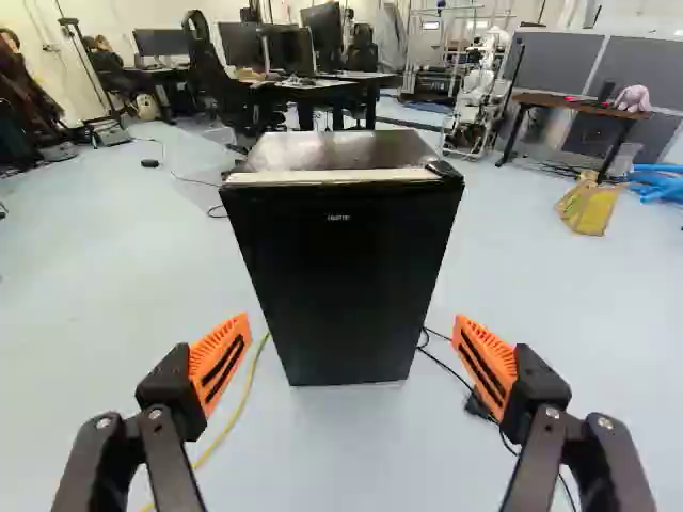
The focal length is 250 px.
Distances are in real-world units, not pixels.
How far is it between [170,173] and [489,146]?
3.45 metres

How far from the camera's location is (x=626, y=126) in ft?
6.84

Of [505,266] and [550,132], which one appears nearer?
[505,266]

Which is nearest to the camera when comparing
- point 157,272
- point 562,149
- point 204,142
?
point 157,272

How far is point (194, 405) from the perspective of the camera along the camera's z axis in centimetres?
11.7

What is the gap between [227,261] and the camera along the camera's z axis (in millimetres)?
1523

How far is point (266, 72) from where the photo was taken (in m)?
2.56

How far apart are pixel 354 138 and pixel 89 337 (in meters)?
1.43

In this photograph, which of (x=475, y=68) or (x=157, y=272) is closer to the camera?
(x=157, y=272)

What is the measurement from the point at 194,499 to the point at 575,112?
3.69 metres

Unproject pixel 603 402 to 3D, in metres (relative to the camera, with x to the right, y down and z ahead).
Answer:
(0.951, 0.512, 0.936)

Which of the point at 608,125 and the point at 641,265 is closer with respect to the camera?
the point at 641,265

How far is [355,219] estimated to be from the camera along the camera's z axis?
505 mm

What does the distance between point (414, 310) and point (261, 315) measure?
0.80 meters

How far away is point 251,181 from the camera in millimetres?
481

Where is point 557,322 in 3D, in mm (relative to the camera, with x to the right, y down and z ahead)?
(981, 264, 1206)

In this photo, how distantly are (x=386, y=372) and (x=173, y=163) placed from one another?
3.27 meters

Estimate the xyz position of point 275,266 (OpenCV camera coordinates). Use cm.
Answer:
(-17.1, -0.3, 57.0)

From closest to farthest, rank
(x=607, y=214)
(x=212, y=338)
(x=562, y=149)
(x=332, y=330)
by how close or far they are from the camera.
(x=212, y=338) < (x=332, y=330) < (x=607, y=214) < (x=562, y=149)

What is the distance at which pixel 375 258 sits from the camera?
1.872 feet

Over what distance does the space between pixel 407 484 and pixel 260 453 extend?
0.45 m

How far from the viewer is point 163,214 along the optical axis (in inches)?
77.07

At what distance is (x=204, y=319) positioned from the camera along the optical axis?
1.19 meters
